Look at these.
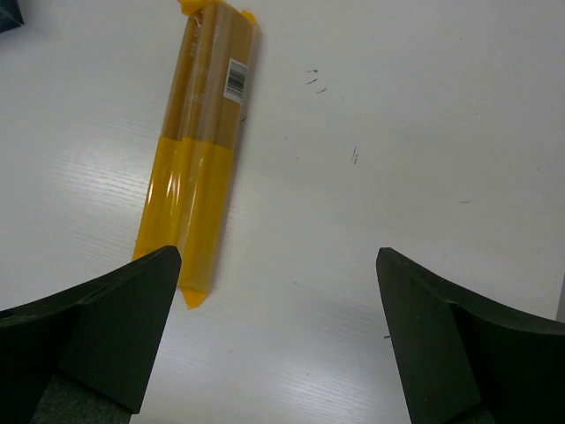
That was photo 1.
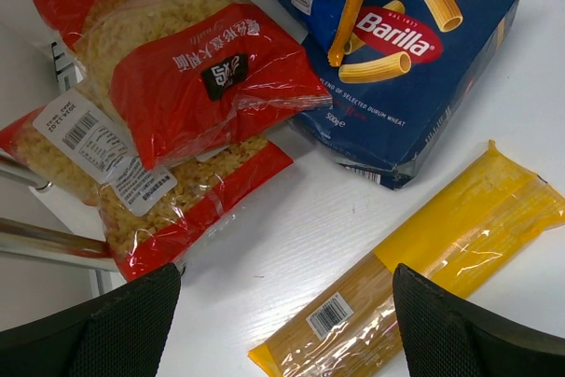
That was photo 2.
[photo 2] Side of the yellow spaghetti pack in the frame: right.
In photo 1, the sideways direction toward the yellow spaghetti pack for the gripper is left.
